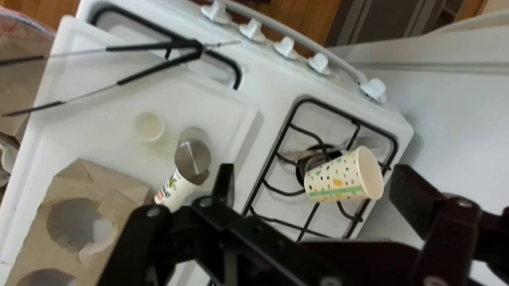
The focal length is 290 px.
Query: What 3D move in camera directions (left/right, up/down, forward/back) takes the speckled paper cup located at (x=338, y=176) to the position of the black grate located at (x=274, y=156)?
A: right: 10cm; down: 3cm; forward: 6cm
B: left: 10cm; up: 3cm; forward: 6cm
C: left: 10cm; down: 3cm; forward: 6cm
D: right: 10cm; up: 3cm; forward: 6cm
Result: B
Query: Based on the photo, is the speckled paper cup narrow enough to grip with fingers that open to 3.6cm?
A: No
B: Yes
Result: A
